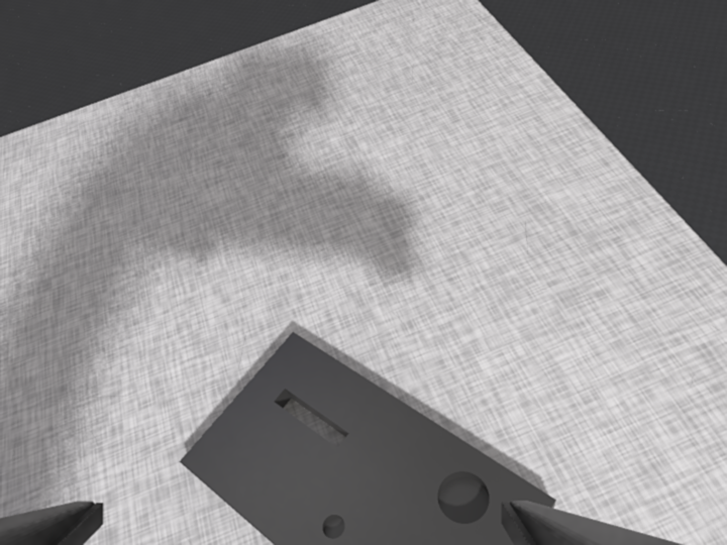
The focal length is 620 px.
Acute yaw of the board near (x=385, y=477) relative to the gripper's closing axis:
38 degrees
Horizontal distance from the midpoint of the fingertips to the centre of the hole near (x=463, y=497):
0.050 m
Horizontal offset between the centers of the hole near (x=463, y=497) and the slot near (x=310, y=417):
0.077 m
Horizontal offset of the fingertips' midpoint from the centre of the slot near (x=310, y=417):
0.084 m
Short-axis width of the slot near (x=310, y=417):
0.008 m
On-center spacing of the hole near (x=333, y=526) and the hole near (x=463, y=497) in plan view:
0.055 m
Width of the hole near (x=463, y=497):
0.021 m
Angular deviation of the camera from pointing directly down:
37 degrees
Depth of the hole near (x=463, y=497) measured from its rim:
0.008 m
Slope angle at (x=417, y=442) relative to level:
0 degrees
